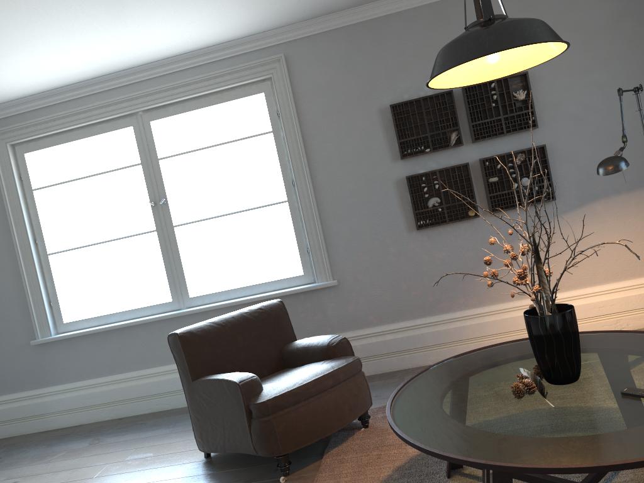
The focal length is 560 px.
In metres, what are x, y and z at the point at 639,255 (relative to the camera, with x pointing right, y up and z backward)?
(2.30, -0.12, -4.03)

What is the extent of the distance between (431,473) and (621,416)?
110cm

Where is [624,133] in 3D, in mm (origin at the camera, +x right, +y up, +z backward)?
(1623, 563, -2995)

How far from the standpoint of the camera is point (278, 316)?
12.1 feet

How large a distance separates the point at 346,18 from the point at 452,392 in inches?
119

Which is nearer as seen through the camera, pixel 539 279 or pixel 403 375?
pixel 539 279

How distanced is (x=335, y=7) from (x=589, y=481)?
336cm

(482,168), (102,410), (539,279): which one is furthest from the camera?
(102,410)

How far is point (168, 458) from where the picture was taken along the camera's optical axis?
11.5ft

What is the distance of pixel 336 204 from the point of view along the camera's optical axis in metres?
4.31

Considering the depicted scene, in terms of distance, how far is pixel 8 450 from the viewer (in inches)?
173

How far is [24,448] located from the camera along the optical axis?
4.36m

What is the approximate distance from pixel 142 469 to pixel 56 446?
4.06 feet

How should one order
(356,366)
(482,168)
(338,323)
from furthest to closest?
1. (338,323)
2. (482,168)
3. (356,366)

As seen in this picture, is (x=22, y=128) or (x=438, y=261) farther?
(x=22, y=128)

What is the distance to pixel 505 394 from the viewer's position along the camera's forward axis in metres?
2.06

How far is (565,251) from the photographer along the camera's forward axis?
410 centimetres

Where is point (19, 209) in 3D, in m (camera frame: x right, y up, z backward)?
(-2.54, 0.24, -4.67)

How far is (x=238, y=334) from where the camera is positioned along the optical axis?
347cm

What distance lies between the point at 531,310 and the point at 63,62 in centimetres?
355

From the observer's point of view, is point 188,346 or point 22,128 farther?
point 22,128

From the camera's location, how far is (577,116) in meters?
4.03

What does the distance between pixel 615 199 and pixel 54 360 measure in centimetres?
464
